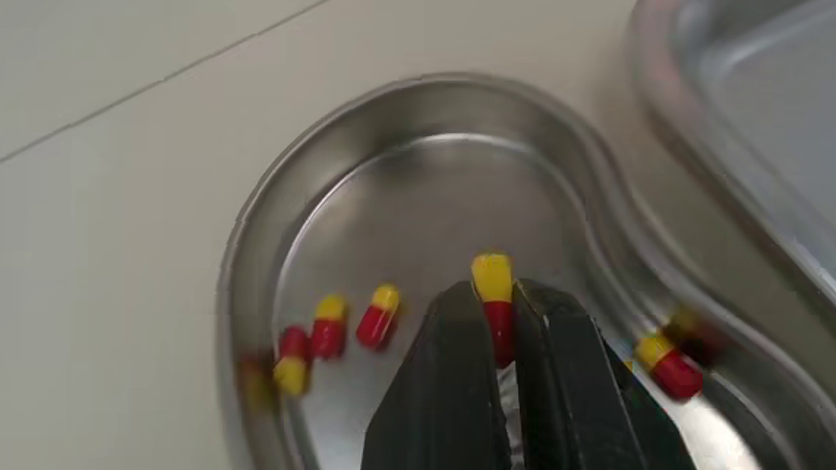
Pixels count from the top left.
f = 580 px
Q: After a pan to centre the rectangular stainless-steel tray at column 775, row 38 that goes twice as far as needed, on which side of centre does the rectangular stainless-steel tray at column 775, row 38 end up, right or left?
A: left
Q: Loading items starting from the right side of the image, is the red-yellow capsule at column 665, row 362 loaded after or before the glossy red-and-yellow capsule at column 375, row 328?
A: before
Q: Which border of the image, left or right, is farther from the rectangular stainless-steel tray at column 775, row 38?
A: left
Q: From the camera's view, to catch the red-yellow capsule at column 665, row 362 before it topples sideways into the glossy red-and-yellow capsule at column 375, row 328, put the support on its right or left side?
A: left
